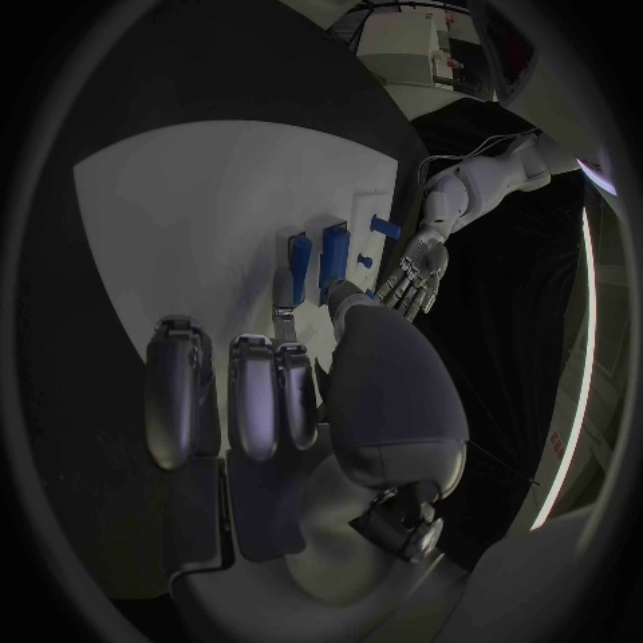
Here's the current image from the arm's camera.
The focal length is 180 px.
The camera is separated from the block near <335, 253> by 16.3 cm.
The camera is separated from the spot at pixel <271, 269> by 14.5 cm.
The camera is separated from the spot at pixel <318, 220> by 16.7 cm.
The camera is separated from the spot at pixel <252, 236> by 11.9 cm.
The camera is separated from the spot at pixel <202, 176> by 7.6 cm.
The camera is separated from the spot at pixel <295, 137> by 11.1 cm.
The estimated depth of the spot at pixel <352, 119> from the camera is 14.8 cm.
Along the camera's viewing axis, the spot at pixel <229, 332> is 13.3 cm out.
